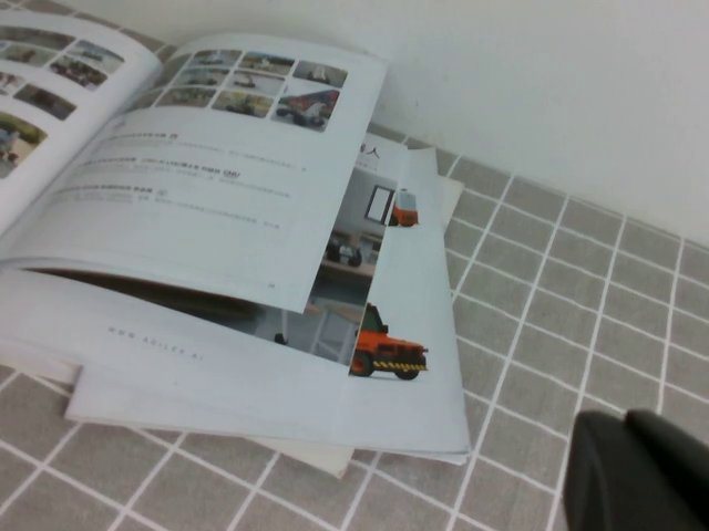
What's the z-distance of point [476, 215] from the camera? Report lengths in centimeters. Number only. 52.2
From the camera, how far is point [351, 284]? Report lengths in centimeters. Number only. 43.6
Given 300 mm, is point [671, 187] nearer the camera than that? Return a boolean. false
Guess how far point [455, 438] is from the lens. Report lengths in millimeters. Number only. 364
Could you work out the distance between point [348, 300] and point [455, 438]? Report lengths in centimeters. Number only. 11.2
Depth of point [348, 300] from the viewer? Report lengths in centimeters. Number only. 42.5
